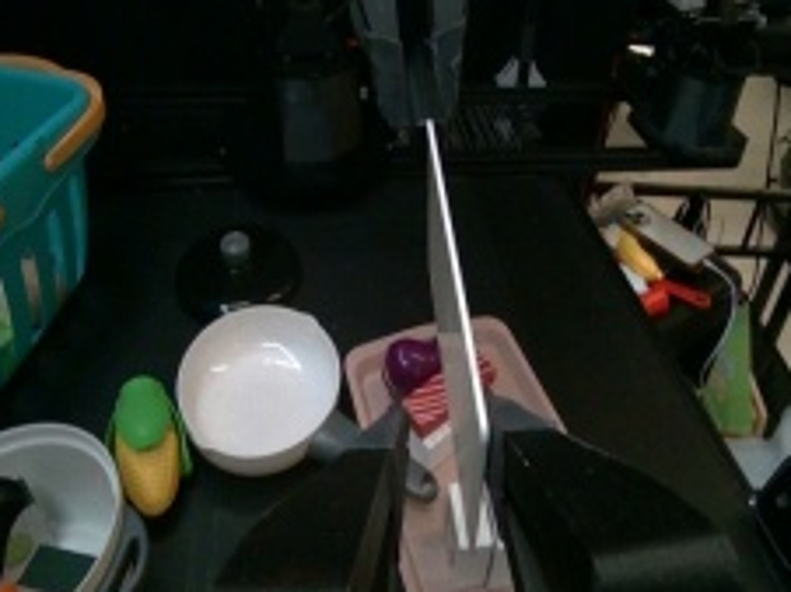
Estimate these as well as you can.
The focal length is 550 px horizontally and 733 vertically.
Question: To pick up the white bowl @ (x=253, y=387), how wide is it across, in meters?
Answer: Approximately 0.113 m.

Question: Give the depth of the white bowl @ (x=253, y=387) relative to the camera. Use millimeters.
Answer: It's about 421 mm away.

